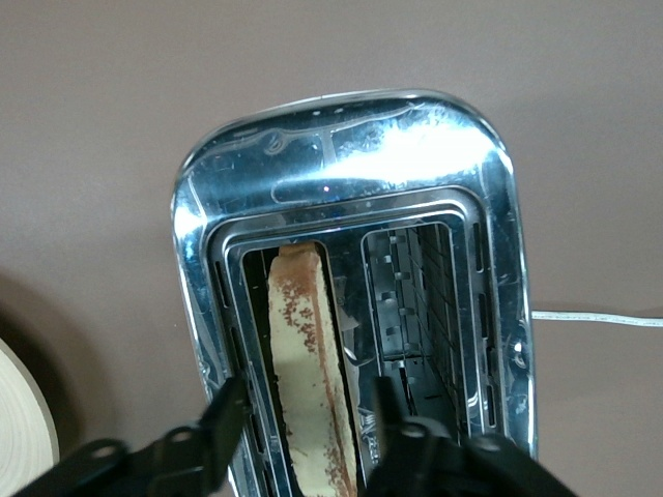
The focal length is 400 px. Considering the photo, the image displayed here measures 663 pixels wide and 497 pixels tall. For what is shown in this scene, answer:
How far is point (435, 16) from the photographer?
12.47 inches

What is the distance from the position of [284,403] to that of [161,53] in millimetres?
313

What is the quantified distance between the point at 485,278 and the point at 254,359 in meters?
0.11

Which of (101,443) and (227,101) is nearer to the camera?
(101,443)

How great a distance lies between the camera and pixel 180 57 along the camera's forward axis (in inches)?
12.98

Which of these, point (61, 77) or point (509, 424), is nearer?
point (509, 424)

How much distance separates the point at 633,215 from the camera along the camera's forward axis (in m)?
0.34

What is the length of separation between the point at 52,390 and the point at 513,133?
0.50m

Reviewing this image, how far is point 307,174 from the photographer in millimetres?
163

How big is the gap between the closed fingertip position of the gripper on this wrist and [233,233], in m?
0.07

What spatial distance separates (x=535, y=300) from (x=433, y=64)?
0.22 metres

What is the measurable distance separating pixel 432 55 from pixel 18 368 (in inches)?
17.31

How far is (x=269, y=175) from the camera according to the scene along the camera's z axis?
164 millimetres

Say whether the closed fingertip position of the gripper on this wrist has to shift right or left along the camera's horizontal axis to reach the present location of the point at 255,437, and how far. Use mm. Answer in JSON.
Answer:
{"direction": "left", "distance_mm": 27}

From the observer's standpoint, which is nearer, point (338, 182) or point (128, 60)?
point (338, 182)

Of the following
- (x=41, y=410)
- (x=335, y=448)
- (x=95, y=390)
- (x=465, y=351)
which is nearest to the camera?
(x=335, y=448)

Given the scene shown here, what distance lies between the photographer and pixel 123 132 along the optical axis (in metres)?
0.34

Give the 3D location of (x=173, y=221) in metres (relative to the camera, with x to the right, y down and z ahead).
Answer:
(-0.069, -0.012, 0.171)

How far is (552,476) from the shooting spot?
0.310 ft

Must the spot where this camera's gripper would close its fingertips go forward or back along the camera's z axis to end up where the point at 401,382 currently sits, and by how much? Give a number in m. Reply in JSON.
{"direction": "forward", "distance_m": 0.118}

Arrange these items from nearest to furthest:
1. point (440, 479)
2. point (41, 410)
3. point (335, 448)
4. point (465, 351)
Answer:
point (440, 479), point (335, 448), point (465, 351), point (41, 410)

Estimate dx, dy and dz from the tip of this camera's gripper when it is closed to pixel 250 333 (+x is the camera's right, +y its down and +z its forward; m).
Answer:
(-0.027, -0.022, 0.017)

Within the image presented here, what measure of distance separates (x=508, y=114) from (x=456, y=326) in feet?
0.74

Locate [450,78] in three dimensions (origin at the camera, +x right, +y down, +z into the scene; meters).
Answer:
(0.095, -0.141, 0.326)

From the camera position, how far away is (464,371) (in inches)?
7.34

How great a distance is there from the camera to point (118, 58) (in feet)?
1.09

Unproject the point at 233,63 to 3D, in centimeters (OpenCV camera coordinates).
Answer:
(-8.3, -15.4, 32.9)
